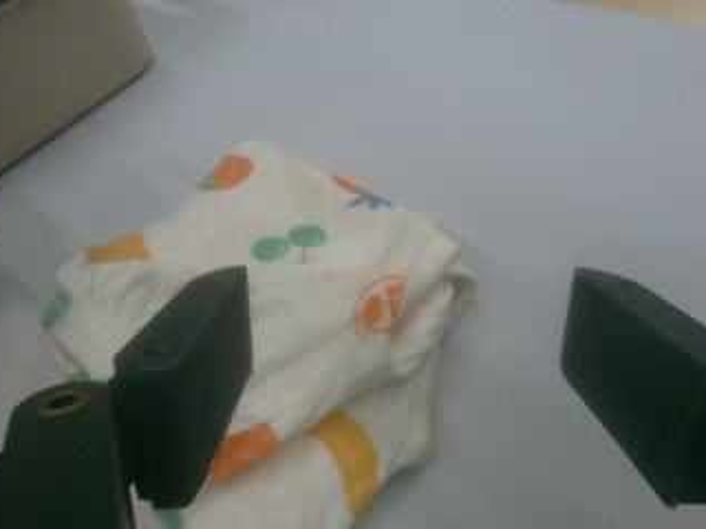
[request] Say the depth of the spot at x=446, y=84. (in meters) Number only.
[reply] 0.269
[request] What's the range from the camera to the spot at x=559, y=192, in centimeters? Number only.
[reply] 20.9
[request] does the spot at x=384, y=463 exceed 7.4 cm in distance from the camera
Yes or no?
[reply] Yes.
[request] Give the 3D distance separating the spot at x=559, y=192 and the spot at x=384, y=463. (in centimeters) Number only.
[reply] 13.9
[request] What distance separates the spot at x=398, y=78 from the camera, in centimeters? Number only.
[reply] 28.1
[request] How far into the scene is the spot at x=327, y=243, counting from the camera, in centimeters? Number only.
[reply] 20.6
